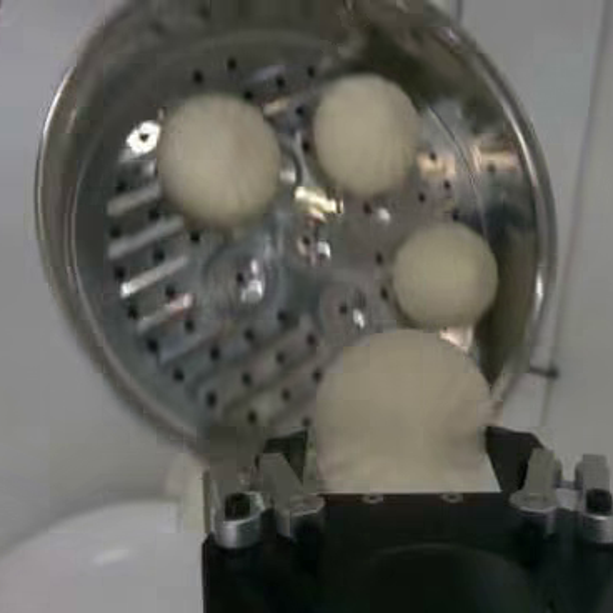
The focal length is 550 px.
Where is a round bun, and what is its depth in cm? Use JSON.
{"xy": [367, 122], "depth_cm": 34.8}
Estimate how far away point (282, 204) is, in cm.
36.7
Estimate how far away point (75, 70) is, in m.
0.261
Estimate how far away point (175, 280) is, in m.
0.338
